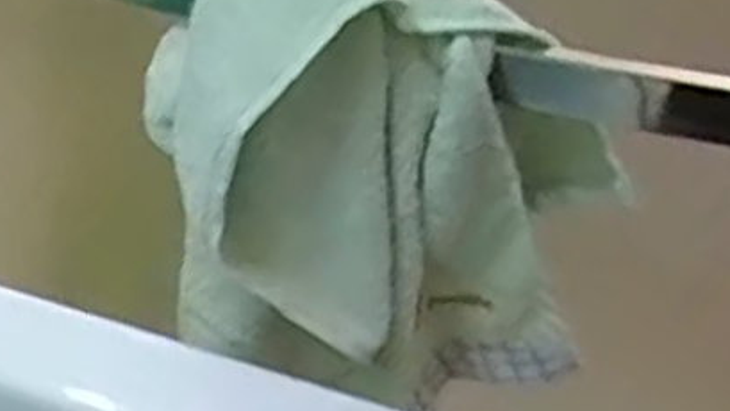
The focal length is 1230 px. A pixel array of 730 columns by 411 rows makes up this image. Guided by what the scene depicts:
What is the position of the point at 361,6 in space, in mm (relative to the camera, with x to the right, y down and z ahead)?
(-2, -82, 514)

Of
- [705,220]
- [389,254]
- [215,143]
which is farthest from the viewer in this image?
[705,220]

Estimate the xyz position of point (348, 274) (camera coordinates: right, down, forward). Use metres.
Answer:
(-0.008, 0.033, 0.590)

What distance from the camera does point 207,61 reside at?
0.555m

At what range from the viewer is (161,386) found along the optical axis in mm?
606

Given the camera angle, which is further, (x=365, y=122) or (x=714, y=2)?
(x=714, y=2)

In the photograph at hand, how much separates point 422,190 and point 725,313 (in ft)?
0.779

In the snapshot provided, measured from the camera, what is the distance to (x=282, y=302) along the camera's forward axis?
1.934 ft

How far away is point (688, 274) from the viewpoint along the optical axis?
712 millimetres

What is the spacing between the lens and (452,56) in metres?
0.549

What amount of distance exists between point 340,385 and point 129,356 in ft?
0.356

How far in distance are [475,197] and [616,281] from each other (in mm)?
168

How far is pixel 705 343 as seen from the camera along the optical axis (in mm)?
742

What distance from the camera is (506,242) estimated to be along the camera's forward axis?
1.994 feet

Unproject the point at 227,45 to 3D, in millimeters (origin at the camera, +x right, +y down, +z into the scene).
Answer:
(-61, -71, 546)

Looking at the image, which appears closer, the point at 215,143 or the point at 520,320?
the point at 215,143

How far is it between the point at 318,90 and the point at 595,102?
0.419 feet

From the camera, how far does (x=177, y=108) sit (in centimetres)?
56.9

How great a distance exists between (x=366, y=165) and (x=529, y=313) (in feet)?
0.414

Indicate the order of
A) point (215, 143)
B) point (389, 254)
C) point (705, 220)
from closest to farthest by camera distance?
point (215, 143) < point (389, 254) < point (705, 220)

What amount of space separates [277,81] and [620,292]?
29.5 centimetres

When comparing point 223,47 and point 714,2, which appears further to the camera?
point 714,2

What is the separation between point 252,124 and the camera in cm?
52.9
